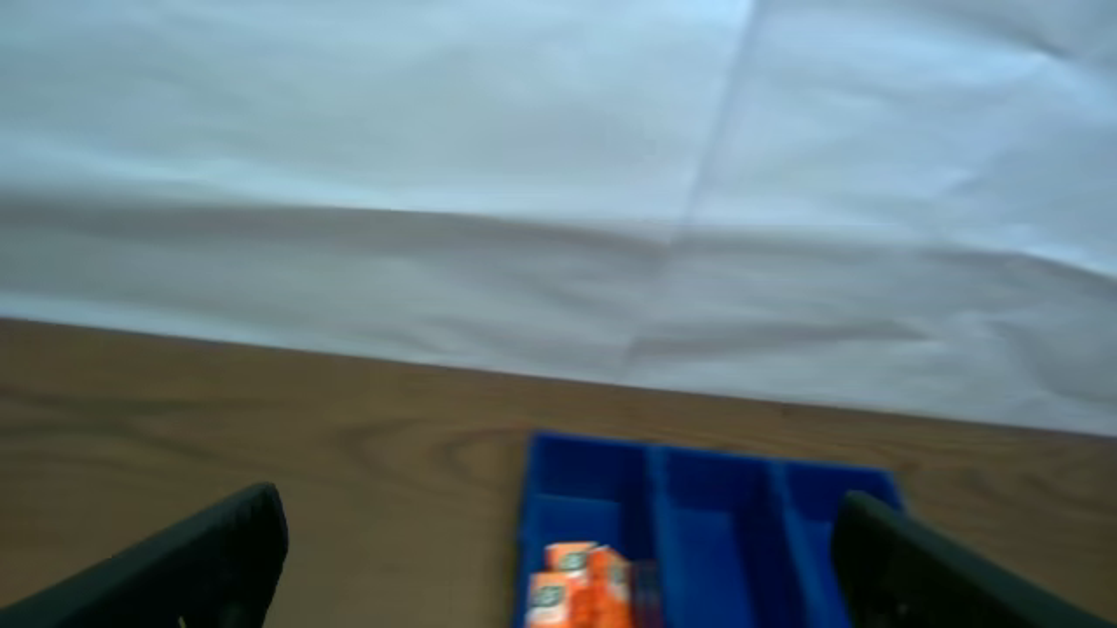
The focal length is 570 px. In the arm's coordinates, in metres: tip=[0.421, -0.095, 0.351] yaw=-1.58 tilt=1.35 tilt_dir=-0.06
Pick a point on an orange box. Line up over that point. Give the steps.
Orange box: pixel (548, 593)
Going straight down, the gripper lands: below the image
Gap right in the image ≈ 0.054 m
Gap up in the image ≈ 0.129 m
Image right, in the arm's axes = (cos(yaw), sin(yaw)) = (cos(-1.58), sin(-1.58)) = (-0.009, -1.000)
Image up, in the arm's axes = (-sin(yaw), cos(yaw)) = (1.000, -0.009)
Move = gap right × image right + gap up × image up = 0.054 × (-0.009, -1.000) + 0.129 × (1.000, -0.009) = (0.129, -0.055) m
Target = tip + move = (0.421, -0.095) + (0.129, -0.055) = (0.550, -0.150) m
Distance to move = √(0.129² + (-0.055)²) = 0.140 m
Lined up to begin with (within 0.02 m)? 0.140 ≥ 0.02, so no
